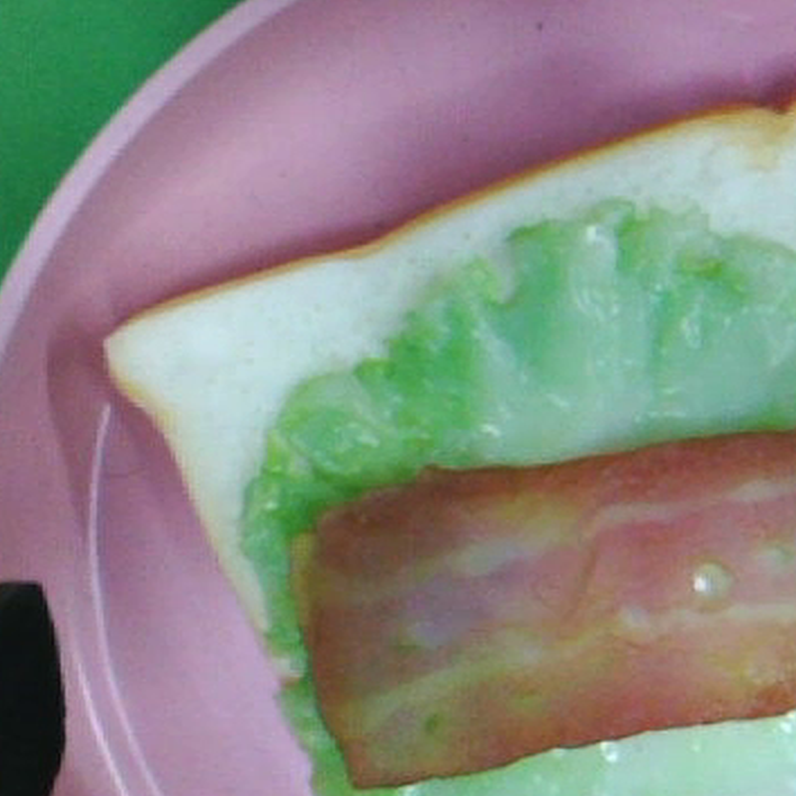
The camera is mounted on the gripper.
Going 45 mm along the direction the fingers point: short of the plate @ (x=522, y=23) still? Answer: yes
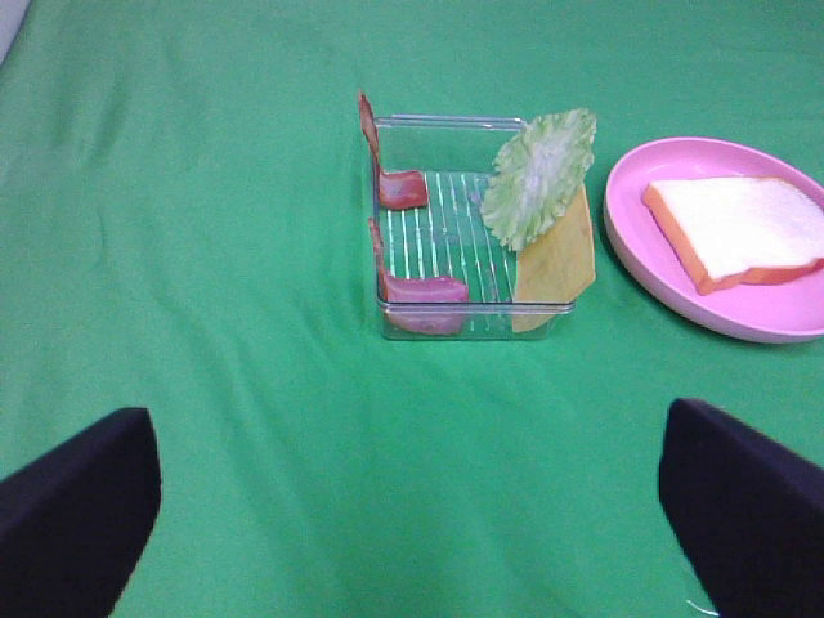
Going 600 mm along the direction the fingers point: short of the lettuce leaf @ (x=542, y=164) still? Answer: no
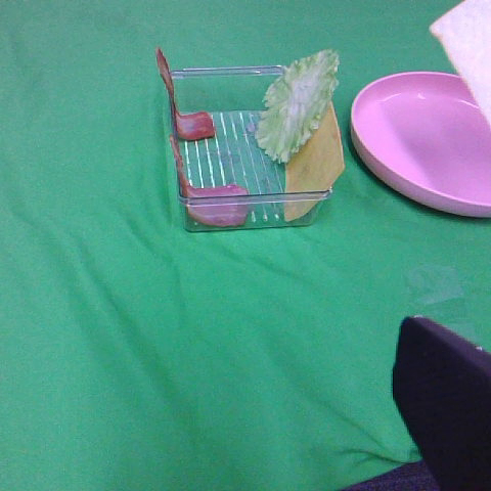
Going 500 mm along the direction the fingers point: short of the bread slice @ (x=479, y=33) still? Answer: no
